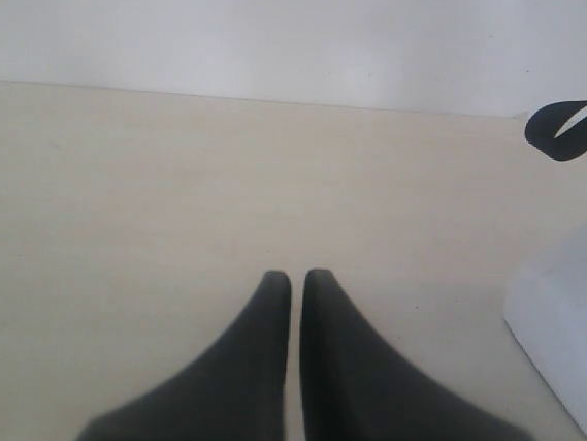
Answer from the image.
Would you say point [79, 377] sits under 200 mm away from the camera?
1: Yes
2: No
2
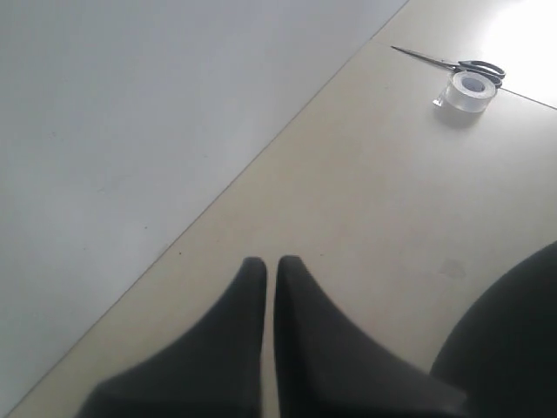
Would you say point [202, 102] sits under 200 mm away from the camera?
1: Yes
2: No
2
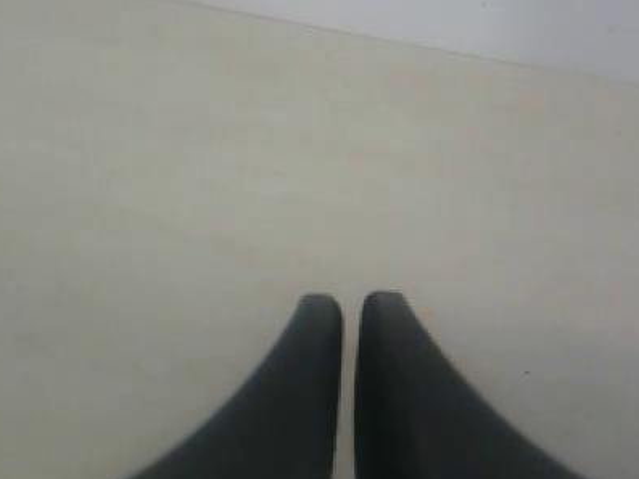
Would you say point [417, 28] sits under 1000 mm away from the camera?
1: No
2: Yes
2
